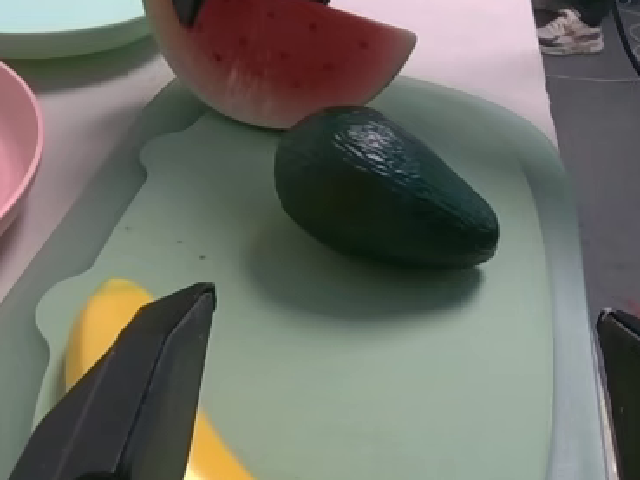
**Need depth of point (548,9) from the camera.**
2.114 m

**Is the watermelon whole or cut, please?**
Cut, with red flesh showing.

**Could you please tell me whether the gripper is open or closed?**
It is open.

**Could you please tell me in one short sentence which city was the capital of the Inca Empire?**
Cusco was the capital of the Inca Empire.

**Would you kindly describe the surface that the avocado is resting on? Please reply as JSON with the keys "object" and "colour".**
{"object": "tray", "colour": "pale green"}

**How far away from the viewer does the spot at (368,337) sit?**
0.228 m

